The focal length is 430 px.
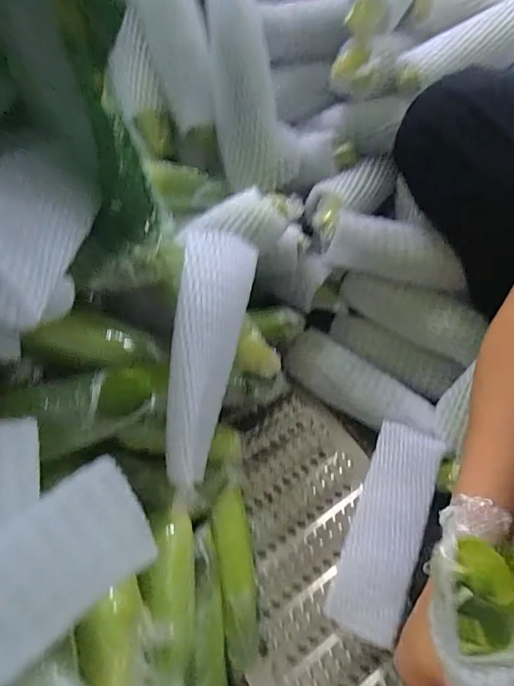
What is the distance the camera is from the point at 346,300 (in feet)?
1.762

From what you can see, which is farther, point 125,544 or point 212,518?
point 212,518

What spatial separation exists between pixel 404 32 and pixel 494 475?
20.35 inches

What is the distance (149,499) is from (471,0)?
2.284ft

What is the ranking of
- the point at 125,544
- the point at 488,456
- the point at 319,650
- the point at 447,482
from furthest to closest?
the point at 447,482
the point at 319,650
the point at 488,456
the point at 125,544

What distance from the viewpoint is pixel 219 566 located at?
0.425 metres

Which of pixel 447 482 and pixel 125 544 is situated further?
pixel 447 482

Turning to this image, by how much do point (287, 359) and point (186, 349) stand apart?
224 millimetres

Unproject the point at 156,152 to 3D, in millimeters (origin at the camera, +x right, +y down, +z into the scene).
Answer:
(-127, -239, 538)

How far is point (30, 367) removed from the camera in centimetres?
35.5

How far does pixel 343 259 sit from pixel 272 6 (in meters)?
0.312

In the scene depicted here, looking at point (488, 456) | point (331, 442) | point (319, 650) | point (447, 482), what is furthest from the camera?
point (331, 442)

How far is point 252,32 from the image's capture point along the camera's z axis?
49.9 centimetres

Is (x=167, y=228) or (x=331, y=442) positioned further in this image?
(x=331, y=442)

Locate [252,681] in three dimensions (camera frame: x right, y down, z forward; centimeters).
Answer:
(-0.4, 33.1, 42.0)

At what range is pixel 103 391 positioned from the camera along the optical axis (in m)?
0.352

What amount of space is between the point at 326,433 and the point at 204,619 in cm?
24.7

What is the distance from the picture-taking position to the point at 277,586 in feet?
1.514

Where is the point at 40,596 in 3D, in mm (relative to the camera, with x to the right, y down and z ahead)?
(-106, 124, 211)

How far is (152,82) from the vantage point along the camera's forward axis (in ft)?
1.702

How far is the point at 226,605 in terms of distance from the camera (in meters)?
0.420

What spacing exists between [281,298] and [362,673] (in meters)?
0.413

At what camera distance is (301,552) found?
0.478 meters
